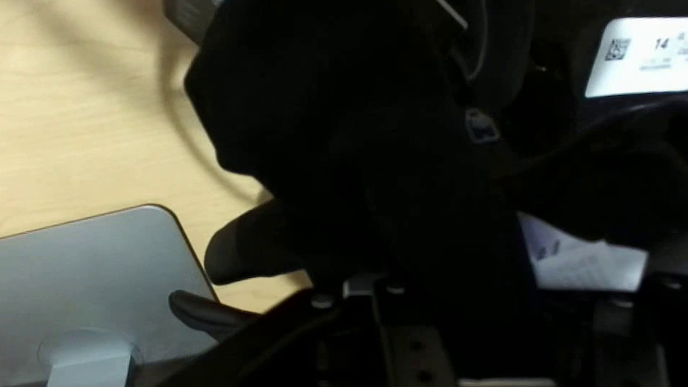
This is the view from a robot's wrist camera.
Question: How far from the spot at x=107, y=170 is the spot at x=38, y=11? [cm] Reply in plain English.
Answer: 10.5cm

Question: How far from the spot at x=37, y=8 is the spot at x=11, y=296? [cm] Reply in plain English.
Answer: 23.4cm

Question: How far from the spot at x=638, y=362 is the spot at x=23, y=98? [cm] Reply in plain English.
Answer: 34.5cm

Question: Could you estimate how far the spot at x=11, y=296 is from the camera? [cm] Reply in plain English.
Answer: It's 40.1cm away.

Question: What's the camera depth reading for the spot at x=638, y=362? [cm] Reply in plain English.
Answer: Close to 9.4cm.

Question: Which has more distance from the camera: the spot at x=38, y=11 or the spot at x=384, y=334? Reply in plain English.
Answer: The spot at x=38, y=11, I'd say.

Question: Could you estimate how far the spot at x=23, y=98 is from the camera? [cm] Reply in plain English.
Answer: Its depth is about 31.6cm.

